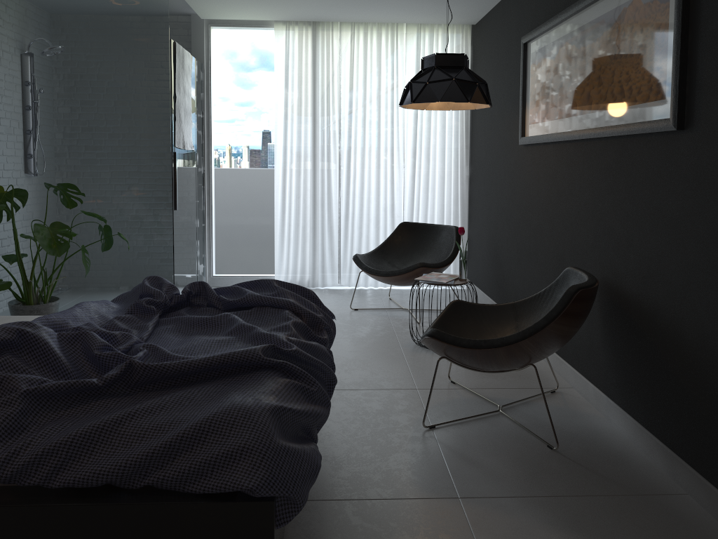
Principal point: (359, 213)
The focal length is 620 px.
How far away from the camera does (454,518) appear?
6.91ft

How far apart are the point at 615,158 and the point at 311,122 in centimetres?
341

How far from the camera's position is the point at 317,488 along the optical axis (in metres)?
2.29

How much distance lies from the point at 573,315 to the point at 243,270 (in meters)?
3.94

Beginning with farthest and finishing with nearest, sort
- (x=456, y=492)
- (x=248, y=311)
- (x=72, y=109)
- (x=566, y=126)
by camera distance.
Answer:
(x=72, y=109)
(x=566, y=126)
(x=248, y=311)
(x=456, y=492)

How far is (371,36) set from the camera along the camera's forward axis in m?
5.74

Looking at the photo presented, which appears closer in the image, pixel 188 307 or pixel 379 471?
pixel 379 471

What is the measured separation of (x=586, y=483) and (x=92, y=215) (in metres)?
3.69

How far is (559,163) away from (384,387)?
1618 millimetres

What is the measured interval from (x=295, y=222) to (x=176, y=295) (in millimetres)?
3122

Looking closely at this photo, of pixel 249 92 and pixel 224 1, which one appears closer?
pixel 224 1

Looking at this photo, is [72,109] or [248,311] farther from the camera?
[72,109]

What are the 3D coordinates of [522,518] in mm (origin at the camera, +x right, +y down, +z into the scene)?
(554, 1036, 2107)

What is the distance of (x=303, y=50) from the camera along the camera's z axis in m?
5.76

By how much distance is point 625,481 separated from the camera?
2.36m

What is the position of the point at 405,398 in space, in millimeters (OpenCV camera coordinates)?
(239, 944, 3178)

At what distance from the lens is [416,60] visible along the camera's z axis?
575cm

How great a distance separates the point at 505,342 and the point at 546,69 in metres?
1.92

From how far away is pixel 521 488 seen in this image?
2307 millimetres

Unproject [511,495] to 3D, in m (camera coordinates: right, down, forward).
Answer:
(0.56, 1.02, 2.26)

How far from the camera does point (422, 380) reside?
3.45 meters

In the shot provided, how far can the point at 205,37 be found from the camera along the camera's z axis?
5.75 meters

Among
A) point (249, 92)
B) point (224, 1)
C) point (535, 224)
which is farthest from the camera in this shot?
point (249, 92)
